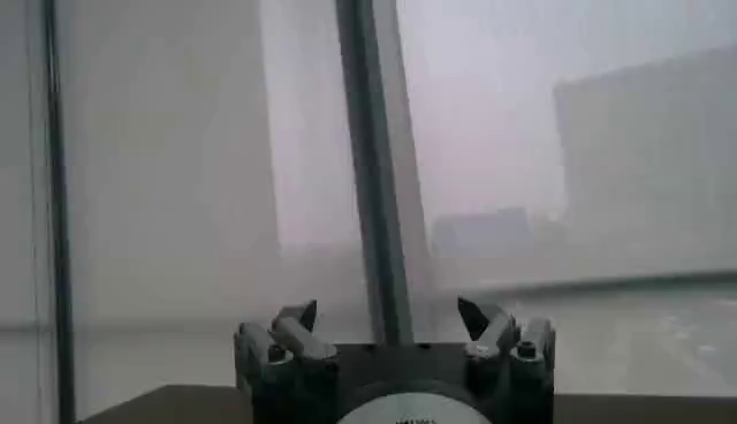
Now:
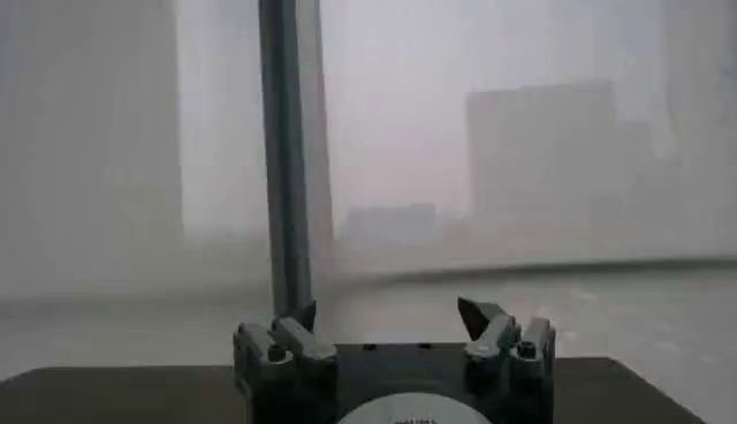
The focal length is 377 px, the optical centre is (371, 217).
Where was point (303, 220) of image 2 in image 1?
[396, 236]
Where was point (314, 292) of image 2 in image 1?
[413, 311]
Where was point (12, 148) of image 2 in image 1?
[139, 188]
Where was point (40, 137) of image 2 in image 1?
[159, 176]
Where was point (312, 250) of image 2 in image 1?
[408, 267]
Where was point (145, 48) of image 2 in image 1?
[238, 84]
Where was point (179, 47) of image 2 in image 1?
[267, 78]
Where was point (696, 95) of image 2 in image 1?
out of view
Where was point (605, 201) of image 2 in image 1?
out of view
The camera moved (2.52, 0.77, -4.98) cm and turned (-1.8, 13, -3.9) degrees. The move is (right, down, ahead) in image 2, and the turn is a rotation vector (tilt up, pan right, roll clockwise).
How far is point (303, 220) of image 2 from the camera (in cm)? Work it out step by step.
In image 1: (396, 236)
Lens distortion: small
Corrected for the turn = (396, 236) rotated by (1.8, -13, 3.9) degrees = (309, 223)
Shift in x = 309 - 303 = 6 px, too small to triangulate
Depth by eye ≈ 96.2 cm
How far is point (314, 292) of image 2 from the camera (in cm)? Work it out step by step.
In image 1: (413, 311)
Lens distortion: small
Corrected for the turn = (413, 311) rotated by (1.8, -13, 3.9) degrees = (321, 298)
Shift in x = 321 - 314 = 7 px, too small to triangulate
Depth by eye ≈ 94.6 cm
